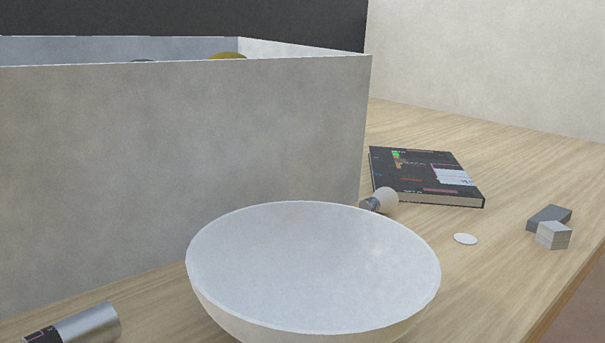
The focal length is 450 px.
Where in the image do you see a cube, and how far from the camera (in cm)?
[553, 235], 43.8 cm

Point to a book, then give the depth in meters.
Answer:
(423, 176), 0.588 meters

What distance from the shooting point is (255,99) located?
39.6cm

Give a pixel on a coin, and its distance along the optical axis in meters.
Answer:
(465,239), 0.453 meters

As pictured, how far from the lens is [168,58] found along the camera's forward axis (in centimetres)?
59.7

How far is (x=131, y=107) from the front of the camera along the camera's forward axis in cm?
32.6

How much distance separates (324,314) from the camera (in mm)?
326

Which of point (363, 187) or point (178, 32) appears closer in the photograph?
point (363, 187)

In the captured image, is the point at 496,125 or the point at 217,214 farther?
the point at 496,125

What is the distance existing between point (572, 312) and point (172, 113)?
0.98 m

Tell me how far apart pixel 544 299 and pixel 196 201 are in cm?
29.9

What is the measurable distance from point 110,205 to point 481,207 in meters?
0.41

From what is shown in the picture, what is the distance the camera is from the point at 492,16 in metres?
0.95

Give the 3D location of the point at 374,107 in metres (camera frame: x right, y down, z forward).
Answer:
(0.175, -0.154, 1.081)

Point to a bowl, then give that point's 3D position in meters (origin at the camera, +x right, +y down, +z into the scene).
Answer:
(312,274), at (0.008, 0.085, 0.372)

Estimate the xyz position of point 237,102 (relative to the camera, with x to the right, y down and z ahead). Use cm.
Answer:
(-5.6, -5.9, 38.5)

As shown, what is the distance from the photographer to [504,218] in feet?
1.68

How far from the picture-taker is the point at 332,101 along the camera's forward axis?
1.507ft

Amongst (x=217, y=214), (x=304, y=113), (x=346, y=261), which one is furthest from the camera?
(x=304, y=113)

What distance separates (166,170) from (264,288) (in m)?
0.12

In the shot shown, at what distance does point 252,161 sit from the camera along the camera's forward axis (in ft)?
1.36
